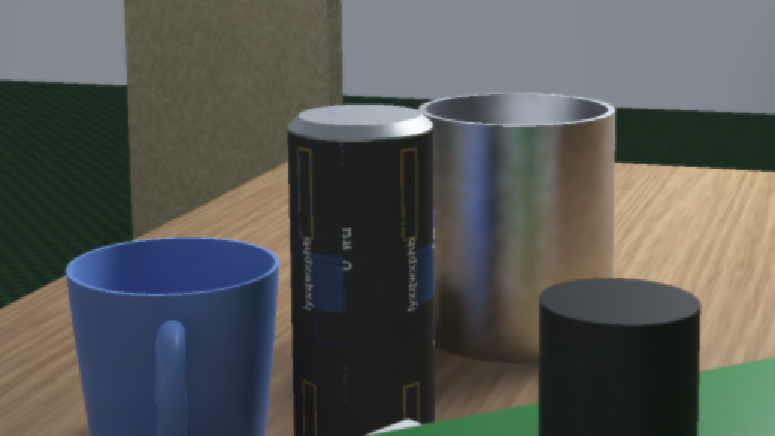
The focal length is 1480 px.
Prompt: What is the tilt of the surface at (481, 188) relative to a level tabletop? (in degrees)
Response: 90

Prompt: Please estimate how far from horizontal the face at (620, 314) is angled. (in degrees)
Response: 0

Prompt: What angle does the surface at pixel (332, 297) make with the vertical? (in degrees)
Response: 0

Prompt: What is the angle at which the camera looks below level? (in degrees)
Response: 14

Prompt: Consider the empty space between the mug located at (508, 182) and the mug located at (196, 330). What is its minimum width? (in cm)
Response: 11.4

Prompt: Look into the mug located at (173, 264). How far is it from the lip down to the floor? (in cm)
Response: 6.8

